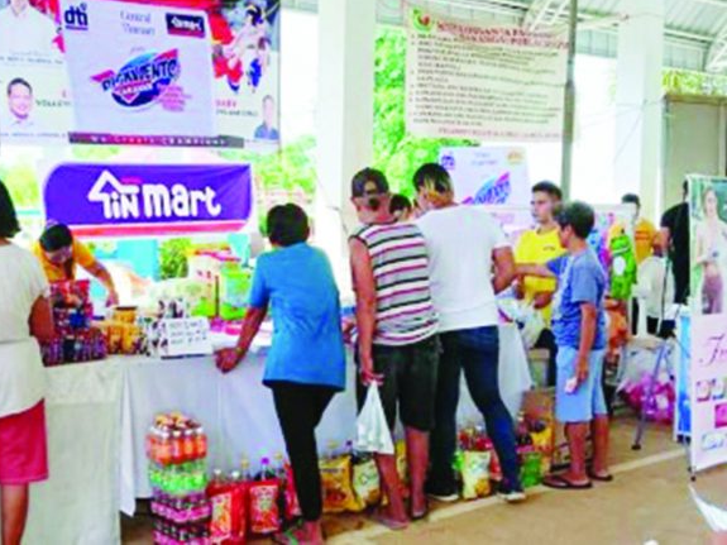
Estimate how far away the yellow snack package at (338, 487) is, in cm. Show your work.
Edges: (338, 455), (343, 513)
True span ≈ 24.3 cm
Span in the image = √((343 - 338)² + (513 - 455)²) = 58 px
Focal length ≈ 890 px
Distance = focal length × true span / span in the image = 890 × 24.3 / 58 = 372.9 cm
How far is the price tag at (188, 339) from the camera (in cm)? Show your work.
Edges: (158, 345), (212, 345)
True span ≈ 20.6 cm
Span in the image = 212 - 158 = 54 px
Distance = focal length × true span / span in the image = 890 × 20.6 / 54 = 339.5 cm
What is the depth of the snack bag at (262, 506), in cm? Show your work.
Edges: (263, 479), (265, 535)
True span ≈ 22.0 cm
Span in the image = √((265 - 263)² + (535 - 479)²) = 56 px
Distance = focal length × true span / span in the image = 890 × 22.0 / 56 = 349.6 cm
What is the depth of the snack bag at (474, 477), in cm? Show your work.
Edges: (475, 450), (476, 498)
True span ≈ 21.8 cm
Span in the image = √((476 - 475)² + (498 - 450)²) = 48 px
Distance = focal length × true span / span in the image = 890 × 21.8 / 48 = 404.2 cm
